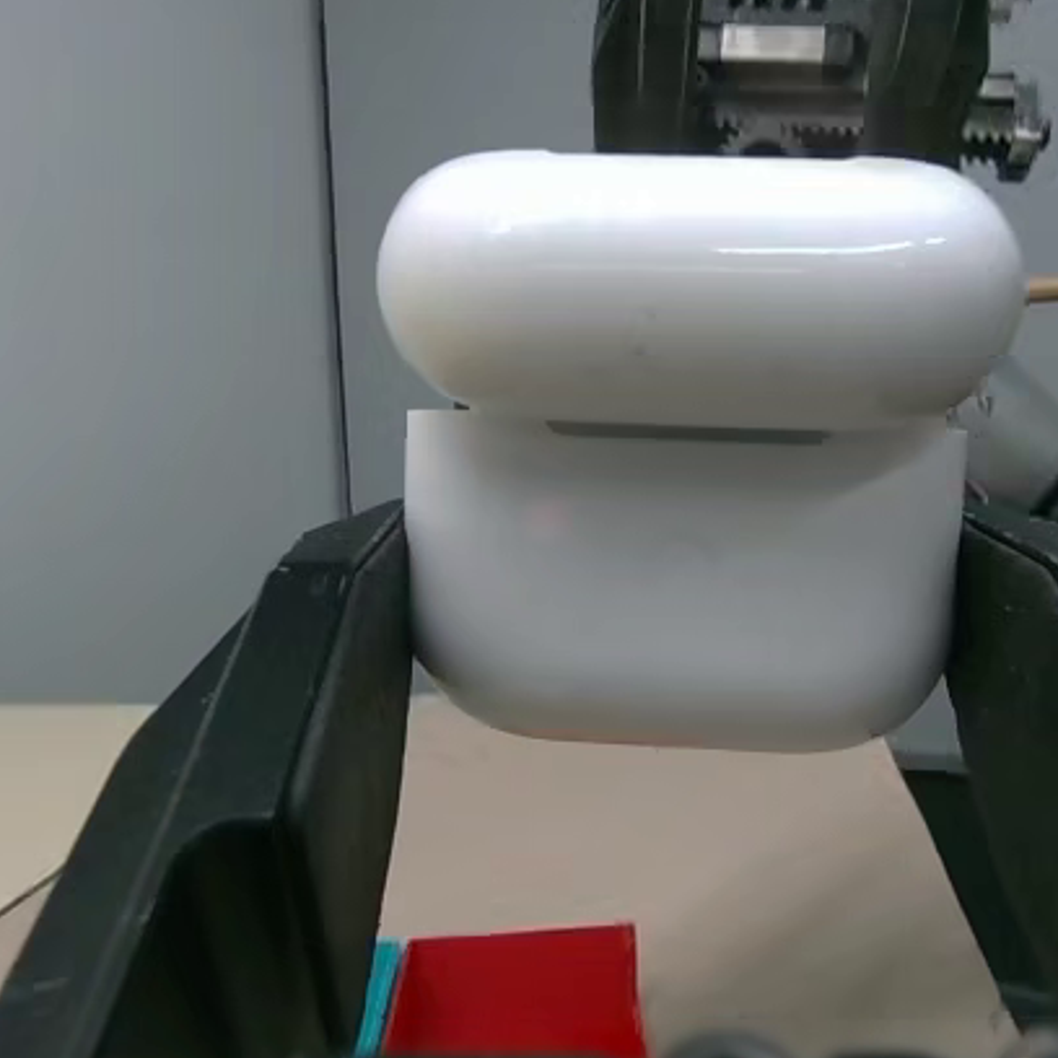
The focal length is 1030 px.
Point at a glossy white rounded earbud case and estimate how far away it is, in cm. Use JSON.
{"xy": [685, 512], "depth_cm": 8.6}
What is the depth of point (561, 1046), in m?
0.309
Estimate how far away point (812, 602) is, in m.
0.086
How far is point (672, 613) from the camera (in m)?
0.087
